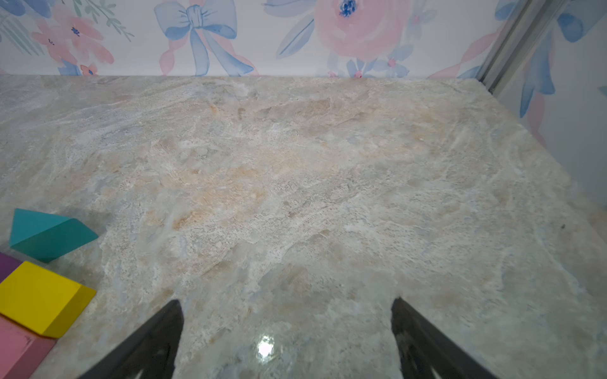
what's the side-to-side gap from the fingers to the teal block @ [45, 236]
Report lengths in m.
Around 0.192 m to the left.
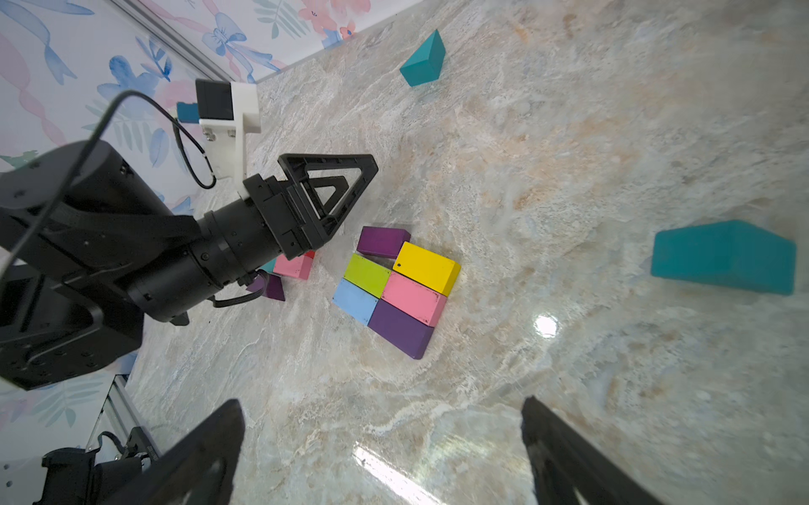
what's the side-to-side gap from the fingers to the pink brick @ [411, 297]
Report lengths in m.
Around 0.021 m to the right.
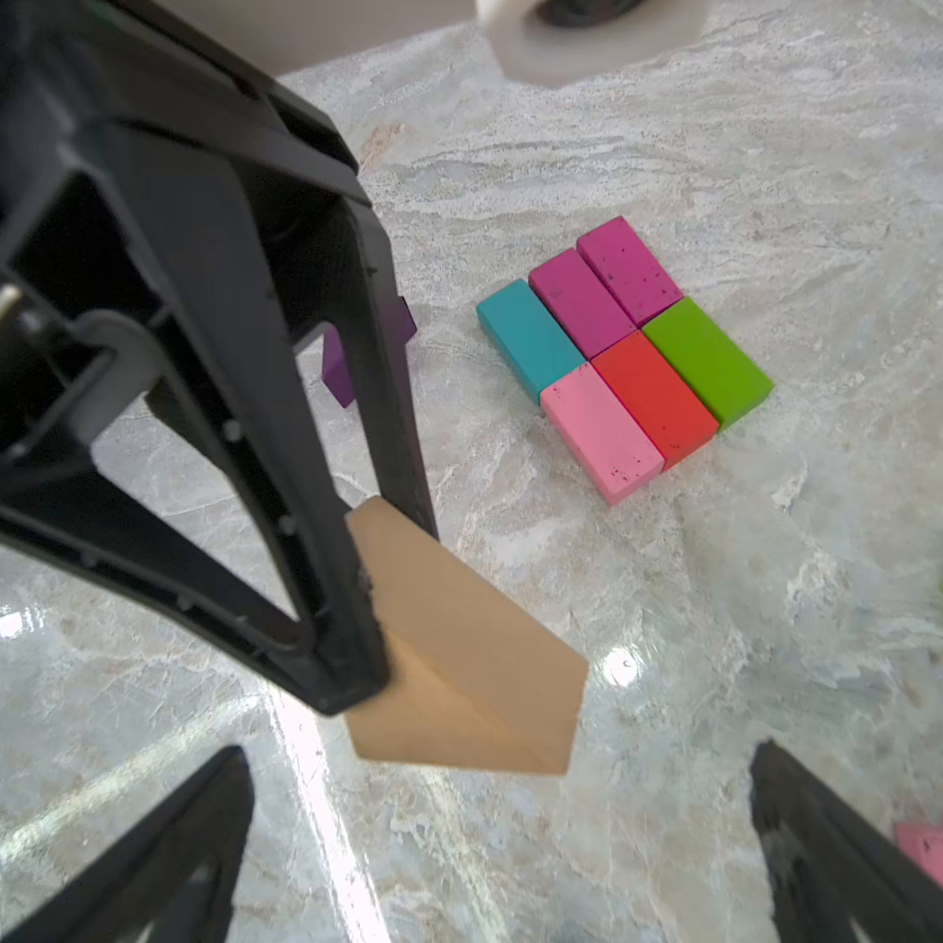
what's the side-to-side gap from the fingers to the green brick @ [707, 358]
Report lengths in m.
Around 0.093 m to the right.
